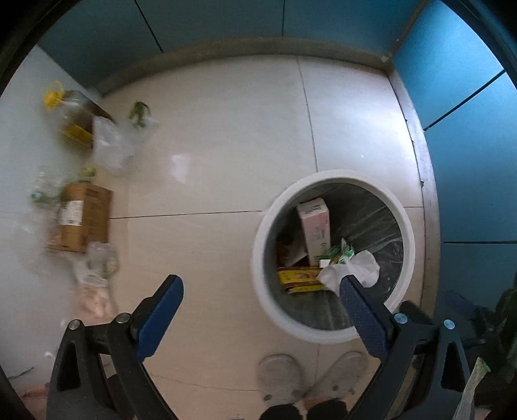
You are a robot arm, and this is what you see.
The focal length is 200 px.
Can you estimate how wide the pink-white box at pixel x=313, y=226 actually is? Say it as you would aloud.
forty-seven millimetres
